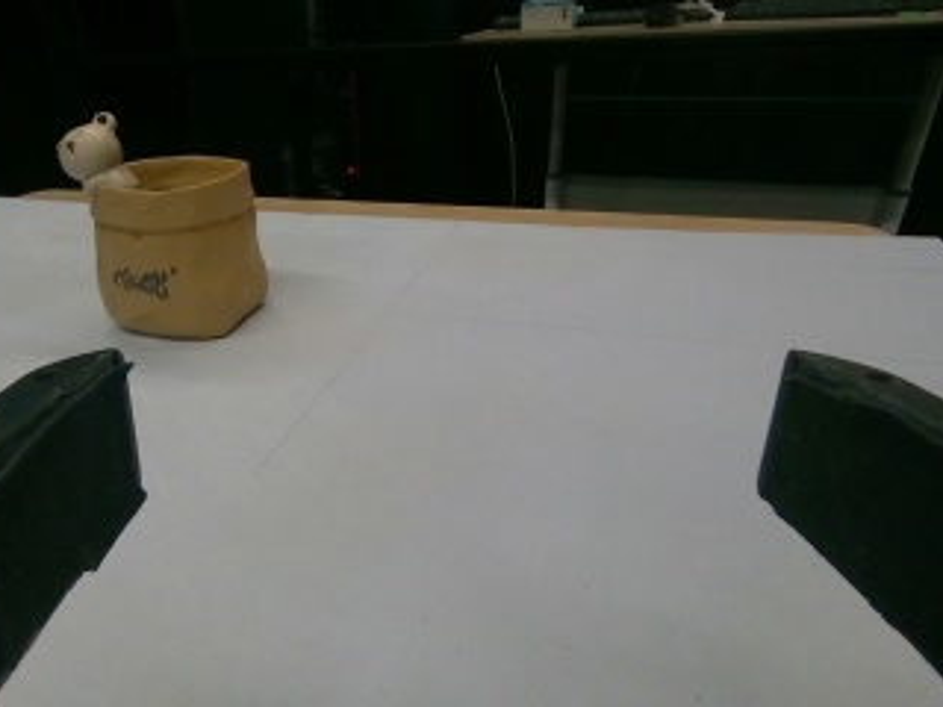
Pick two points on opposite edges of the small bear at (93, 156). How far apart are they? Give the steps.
True span ≈ 2.6 cm
Endpoints: (82, 125), (103, 183)
Apparent span = √((103 − 82)² + (183 − 125)²) = 62 px
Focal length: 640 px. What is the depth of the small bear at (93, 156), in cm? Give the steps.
Distance from the camera = focal length × true span / apparent span = 640 × 2.6 / 62 = 26.8 cm
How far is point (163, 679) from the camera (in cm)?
16.0
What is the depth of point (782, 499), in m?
0.085
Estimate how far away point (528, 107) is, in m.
1.618
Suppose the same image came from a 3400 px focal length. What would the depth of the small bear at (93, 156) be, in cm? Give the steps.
Distance from the camera = focal length × true span / apparent span = 3400 × 2.6 / 62 = 142.6 cm
